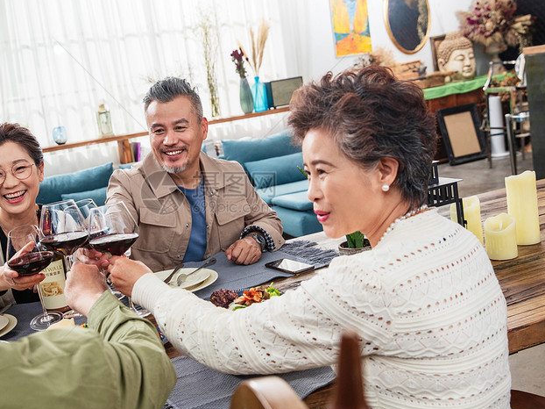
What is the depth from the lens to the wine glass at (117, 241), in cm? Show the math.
Opposite edges: (122, 201), (130, 308)
Physical span across the view ≈ 26.2 cm
Apparent span = √((130 − 122)² + (308 − 201)²) = 107 px
Focal length ≈ 580 px
Distance from the camera = focal length × physical span ÷ apparent span = 580 × 26.2 ÷ 107 = 142.0 cm
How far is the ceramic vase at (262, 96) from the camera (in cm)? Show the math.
Opposite edges: (259, 76), (261, 111)
Physical span across the view ≈ 37.5 cm
Apparent span = √((261 − 259)² + (111 − 76)²) = 35 px
Distance from the camera = focal length × physical span ÷ apparent span = 580 × 37.5 ÷ 35 = 621.4 cm
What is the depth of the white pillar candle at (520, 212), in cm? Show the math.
Opposite edges: (519, 173), (526, 245)
Physical span across the view ≈ 22.5 cm
Apparent span = √((526 − 519)² + (245 − 173)²) = 72 px
Distance from the camera = focal length × physical span ÷ apparent span = 580 × 22.5 ÷ 72 = 181.2 cm
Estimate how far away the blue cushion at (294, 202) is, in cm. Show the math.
Opposite edges: (272, 203), (311, 201)
Physical span across the view ≈ 32.8 cm
Apparent span = √((311 − 272)² + (203 − 201)²) = 39 px
Distance from the camera = focal length × physical span ÷ apparent span = 580 × 32.8 ÷ 39 = 487.8 cm
